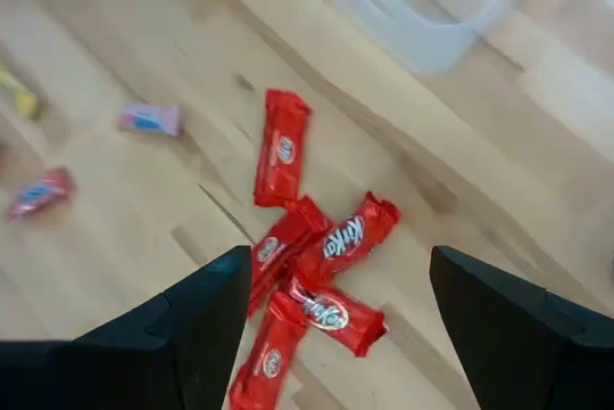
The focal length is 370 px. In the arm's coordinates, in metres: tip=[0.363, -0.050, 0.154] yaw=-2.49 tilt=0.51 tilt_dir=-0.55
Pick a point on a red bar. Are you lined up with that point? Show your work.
Red bar: pixel (342, 238)
Going straight down, the gripper lands at: (375, 256)
Error right in the image ≈ -0.022 m
Error up in the image ≈ 0.013 m
Image right, in the arm's axes = (cos(yaw), sin(yaw)) = (cos(-2.49), sin(-2.49)) = (-0.795, -0.606)
Image up, in the arm's axes = (-sin(yaw), cos(yaw)) = (0.606, -0.795)
Move = error right · image right + error up · image up = -0.022 · (-0.795, -0.606) + 0.013 · (0.606, -0.795) = (0.025, 0.003) m
Target = tip + move = (0.363, -0.050) + (0.025, 0.003) = (0.388, -0.047) m
Length of the move = √(0.025² + 0.003²) = 0.025 m
Lined up (within 0.02 m)? 0.025 ≥ 0.02, so no
